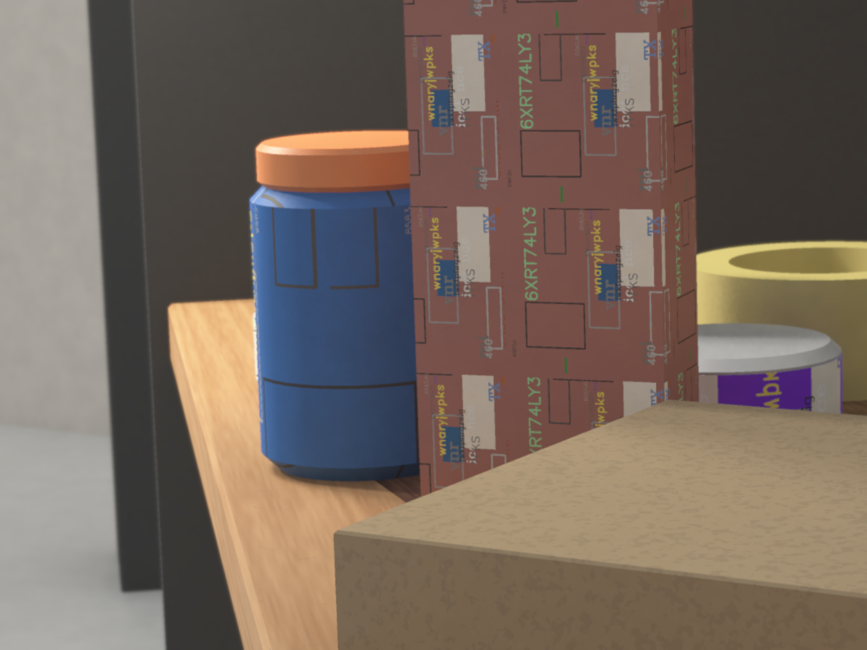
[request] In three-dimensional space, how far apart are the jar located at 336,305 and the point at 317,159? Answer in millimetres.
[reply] Around 50 mm, point to point.
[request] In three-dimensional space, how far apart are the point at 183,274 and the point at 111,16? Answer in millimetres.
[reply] Around 2541 mm, point to point.
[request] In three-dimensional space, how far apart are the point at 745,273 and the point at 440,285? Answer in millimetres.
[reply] Around 243 mm, point to point.
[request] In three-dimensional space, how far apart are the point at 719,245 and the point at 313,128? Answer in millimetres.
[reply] Around 222 mm, point to point.
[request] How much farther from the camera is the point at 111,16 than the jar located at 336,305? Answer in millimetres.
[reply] 2914 mm farther.
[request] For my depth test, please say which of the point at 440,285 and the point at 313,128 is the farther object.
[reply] The point at 313,128 lies farther out.
